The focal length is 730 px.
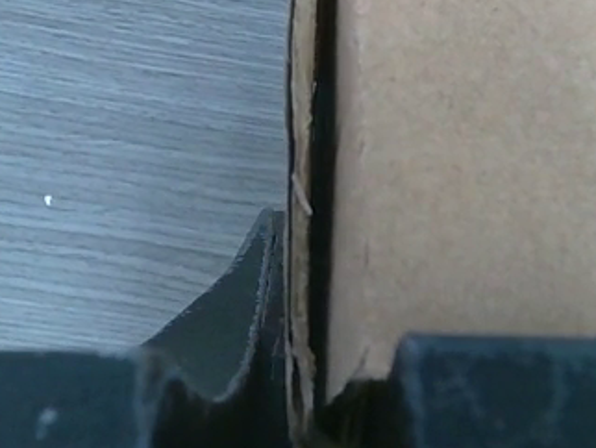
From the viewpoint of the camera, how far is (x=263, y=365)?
79mm

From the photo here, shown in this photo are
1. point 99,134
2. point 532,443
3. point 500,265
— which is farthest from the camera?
point 99,134

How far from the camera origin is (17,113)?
245mm

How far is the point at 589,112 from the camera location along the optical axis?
0.057 m

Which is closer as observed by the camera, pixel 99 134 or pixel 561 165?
pixel 561 165

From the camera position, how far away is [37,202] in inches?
9.46

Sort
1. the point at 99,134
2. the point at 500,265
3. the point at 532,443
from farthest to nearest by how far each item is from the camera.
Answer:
the point at 99,134, the point at 500,265, the point at 532,443

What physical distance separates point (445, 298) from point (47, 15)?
0.773 feet

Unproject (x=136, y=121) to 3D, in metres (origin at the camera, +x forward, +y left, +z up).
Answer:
(0.246, 0.055, 0.035)

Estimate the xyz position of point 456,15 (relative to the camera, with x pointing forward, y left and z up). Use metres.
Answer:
(0.059, -0.013, 0.017)

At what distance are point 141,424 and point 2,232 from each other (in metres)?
0.222

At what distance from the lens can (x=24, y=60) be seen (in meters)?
0.248

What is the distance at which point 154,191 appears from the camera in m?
0.242

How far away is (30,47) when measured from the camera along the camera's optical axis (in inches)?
9.79

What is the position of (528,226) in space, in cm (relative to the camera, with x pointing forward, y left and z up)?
(5.3, -1.7, 0.0)

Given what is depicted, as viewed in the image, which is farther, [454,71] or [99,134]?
[99,134]

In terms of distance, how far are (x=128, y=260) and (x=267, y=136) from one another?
0.061m

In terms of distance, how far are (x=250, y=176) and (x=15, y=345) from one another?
0.294ft

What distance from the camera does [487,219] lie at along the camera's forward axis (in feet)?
0.175

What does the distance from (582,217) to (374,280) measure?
0.66 inches

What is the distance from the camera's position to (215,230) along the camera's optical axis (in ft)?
0.790

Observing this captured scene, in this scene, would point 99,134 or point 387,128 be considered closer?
point 387,128

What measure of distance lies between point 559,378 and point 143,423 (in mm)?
19
